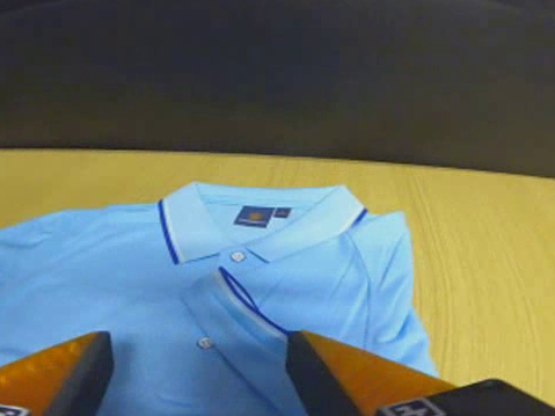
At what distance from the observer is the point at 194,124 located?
0.38 m

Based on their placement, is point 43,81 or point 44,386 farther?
point 43,81

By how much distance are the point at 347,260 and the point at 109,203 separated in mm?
225

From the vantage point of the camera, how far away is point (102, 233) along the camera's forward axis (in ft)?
0.84

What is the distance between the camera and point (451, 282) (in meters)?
0.23

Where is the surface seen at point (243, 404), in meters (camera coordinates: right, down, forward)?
(-0.010, 0.111, 0.149)

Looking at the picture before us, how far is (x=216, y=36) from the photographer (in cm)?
30.1

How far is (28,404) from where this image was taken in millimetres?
64

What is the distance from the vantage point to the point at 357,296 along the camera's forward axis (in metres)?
0.21

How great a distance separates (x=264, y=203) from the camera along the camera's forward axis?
12.03 inches

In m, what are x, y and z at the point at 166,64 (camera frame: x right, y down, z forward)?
(-0.109, -0.174, 0.329)

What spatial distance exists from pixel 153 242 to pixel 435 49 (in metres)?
0.33

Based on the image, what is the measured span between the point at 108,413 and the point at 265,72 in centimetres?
34.6

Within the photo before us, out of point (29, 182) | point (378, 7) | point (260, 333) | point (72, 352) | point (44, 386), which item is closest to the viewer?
point (44, 386)

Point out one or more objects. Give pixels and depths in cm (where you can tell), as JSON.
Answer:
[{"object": "light blue polo shirt", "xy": [99, 290], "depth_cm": 20.8}, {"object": "wooden table", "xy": [527, 290]}]

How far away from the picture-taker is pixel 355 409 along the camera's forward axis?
8.4 centimetres

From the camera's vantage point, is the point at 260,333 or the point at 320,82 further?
the point at 320,82

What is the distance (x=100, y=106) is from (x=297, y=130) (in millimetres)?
241
